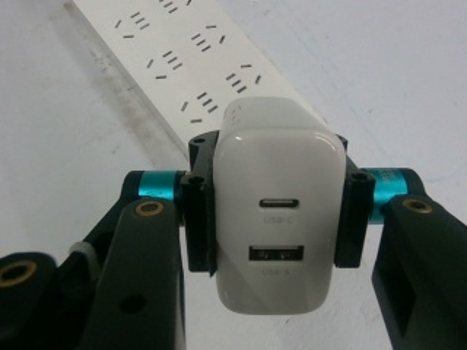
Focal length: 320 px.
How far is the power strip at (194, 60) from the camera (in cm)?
24.0
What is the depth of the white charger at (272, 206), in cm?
8.6
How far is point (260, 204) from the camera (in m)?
0.086
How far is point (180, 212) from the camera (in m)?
0.090
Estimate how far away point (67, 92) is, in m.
0.247
